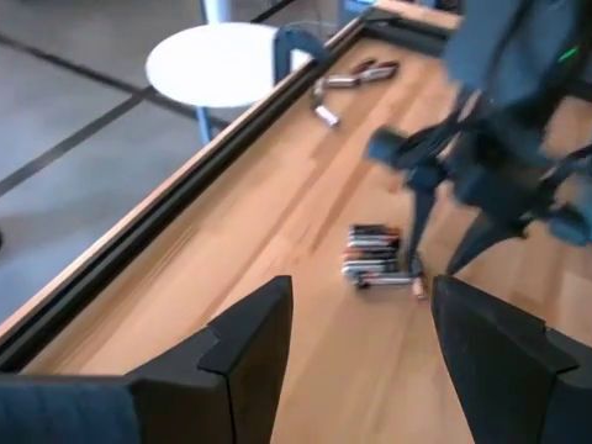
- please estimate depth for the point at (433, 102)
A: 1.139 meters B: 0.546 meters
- B
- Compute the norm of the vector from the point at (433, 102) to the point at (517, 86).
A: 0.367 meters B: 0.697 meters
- A
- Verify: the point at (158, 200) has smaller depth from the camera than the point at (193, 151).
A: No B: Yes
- B
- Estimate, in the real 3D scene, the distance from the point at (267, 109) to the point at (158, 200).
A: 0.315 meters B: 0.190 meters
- B
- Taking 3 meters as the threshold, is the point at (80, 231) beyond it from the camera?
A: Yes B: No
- B
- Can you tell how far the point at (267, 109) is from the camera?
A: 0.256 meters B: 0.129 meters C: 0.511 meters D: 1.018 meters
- C
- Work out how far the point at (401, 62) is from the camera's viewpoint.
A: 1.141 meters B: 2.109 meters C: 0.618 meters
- C
